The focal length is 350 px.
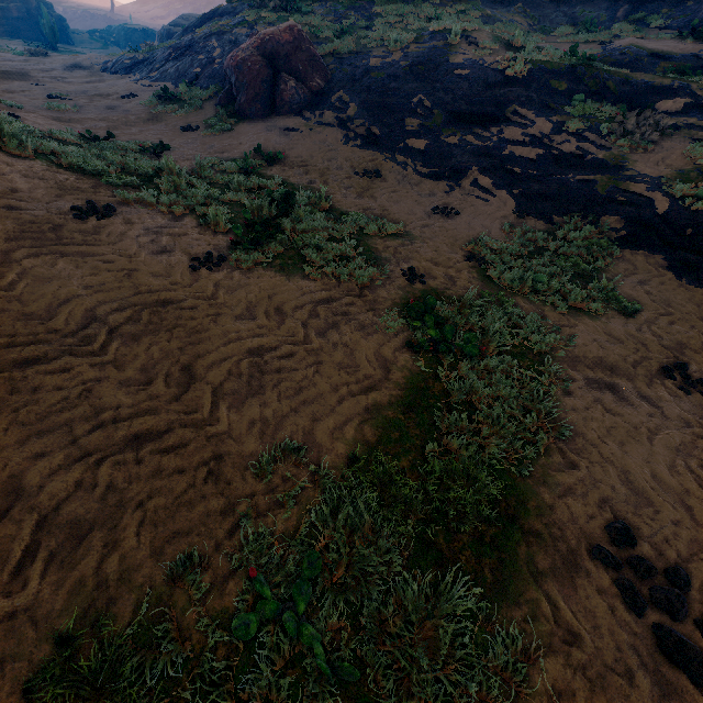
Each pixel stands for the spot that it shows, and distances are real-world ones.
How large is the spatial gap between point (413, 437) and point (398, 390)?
1.89 ft

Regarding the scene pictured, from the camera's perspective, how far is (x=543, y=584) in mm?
2309

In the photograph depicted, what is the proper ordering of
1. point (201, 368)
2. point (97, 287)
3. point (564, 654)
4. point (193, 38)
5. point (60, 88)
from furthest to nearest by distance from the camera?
point (193, 38) > point (60, 88) > point (97, 287) > point (201, 368) > point (564, 654)

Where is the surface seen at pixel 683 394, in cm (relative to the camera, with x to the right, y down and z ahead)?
(400, 52, 423)

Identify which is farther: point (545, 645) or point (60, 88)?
point (60, 88)

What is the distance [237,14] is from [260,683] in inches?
1164

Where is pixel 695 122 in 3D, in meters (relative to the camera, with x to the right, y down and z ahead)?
(8.92, -5.94, 9.11)

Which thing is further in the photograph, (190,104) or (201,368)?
(190,104)

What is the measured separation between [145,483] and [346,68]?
16.3 metres

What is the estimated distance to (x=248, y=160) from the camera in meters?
9.46

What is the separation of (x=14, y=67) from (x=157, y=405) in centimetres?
2812

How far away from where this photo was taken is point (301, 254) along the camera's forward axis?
5.77 m

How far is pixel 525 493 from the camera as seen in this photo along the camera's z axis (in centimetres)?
281

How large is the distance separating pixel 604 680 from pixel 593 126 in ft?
39.5

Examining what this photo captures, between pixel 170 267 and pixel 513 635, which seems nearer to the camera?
pixel 513 635

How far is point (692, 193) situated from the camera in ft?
23.9

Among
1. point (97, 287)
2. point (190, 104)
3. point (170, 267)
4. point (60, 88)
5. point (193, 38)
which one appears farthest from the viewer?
point (193, 38)

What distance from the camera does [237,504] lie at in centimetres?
241

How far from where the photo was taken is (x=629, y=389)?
415cm

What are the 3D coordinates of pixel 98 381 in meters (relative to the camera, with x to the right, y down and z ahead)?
(-2.22, 0.27, 3.09)

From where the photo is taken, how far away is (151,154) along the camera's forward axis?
8.94m

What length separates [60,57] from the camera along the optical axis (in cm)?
2475

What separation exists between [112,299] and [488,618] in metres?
4.53
